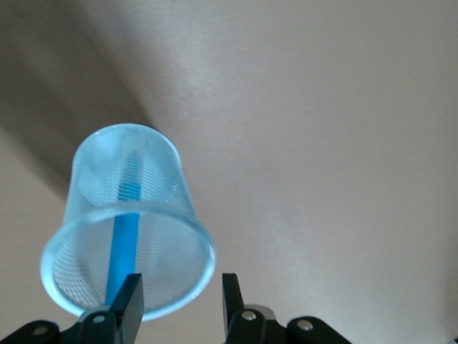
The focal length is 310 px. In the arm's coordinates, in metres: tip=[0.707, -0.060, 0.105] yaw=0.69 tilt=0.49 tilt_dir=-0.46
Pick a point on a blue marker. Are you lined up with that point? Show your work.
Blue marker: at (121, 251)
Spot straight below the gripper: (166, 216)
Error right in the image ≈ -0.029 m
Error up in the image ≈ 0.006 m, ignoring height (the point only appears below the landing spot because of the viewpoint)
Image right, in the arm's axes = (cos(yaw), sin(yaw)) = (cos(0.69), sin(0.69)) = (0.771, 0.637)
Image up, in the arm's axes = (-sin(yaw), cos(yaw)) = (-0.637, 0.771)
Move = error right × image right + error up × image up = -0.029 × (0.771, 0.637) + 0.006 × (-0.637, 0.771) = (-0.026, -0.014) m
Goal = tip + move = (0.707, -0.060) + (-0.026, -0.014) = (0.681, -0.074) m
Distance to move = √((-0.026)² + (-0.014)²) = 0.030 m
Lined up (within 0.02 m)? 0.030 ≥ 0.02, so no
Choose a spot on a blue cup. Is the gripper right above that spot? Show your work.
Blue cup: at (128, 224)
Spot straight below the gripper: (166, 216)
Error right in the image ≈ -0.024 m
Error up in the image ≈ 0.015 m, ignoring height (the point only appears below the landing spot because of the viewpoint)
Image right, in the arm's axes = (cos(yaw), sin(yaw)) = (cos(0.69), sin(0.69)) = (0.771, 0.637)
Image up, in the arm's axes = (-sin(yaw), cos(yaw)) = (-0.637, 0.771)
Move = error right × image right + error up × image up = -0.024 × (0.771, 0.637) + 0.015 × (-0.637, 0.771) = (-0.028, -0.004) m
Goal = tip + move = (0.707, -0.060) + (-0.028, -0.004) = (0.679, -0.064) m
Distance to move = √((-0.028)² + (-0.004)²) = 0.028 m
Lined up (within 0.02 m)? 0.028 ≥ 0.02, so no
